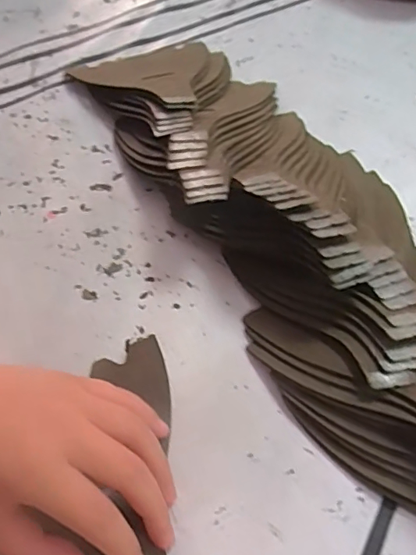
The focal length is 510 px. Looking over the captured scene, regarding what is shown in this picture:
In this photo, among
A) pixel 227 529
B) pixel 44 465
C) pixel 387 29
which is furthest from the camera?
pixel 387 29

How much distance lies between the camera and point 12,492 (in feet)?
0.802

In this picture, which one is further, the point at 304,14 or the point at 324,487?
the point at 304,14

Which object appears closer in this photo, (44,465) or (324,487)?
(44,465)

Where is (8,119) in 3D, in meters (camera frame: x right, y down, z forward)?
(-0.186, -0.148, 0.461)

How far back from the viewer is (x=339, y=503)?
290 mm

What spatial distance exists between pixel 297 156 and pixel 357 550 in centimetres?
26.1

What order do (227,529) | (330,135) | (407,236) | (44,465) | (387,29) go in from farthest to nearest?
(387,29), (330,135), (407,236), (227,529), (44,465)

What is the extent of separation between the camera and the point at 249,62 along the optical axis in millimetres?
509

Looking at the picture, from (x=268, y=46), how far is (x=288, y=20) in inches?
2.15

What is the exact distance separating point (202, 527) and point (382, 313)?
0.519ft

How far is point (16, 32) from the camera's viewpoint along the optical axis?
1.757 ft

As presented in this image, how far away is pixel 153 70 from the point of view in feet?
1.523

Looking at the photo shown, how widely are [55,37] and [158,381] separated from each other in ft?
1.331

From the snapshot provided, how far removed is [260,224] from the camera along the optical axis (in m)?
0.337

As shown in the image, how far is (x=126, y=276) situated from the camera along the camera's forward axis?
368mm

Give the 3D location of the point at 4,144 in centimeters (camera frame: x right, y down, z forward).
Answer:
(-18.2, -11.9, 44.1)

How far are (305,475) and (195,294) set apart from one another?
0.136 m

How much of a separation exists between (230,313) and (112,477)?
137 millimetres

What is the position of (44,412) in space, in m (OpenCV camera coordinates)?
(-0.085, 0.069, 0.262)

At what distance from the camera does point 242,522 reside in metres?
0.284

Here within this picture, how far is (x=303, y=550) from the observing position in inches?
10.90

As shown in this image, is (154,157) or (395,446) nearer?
(395,446)
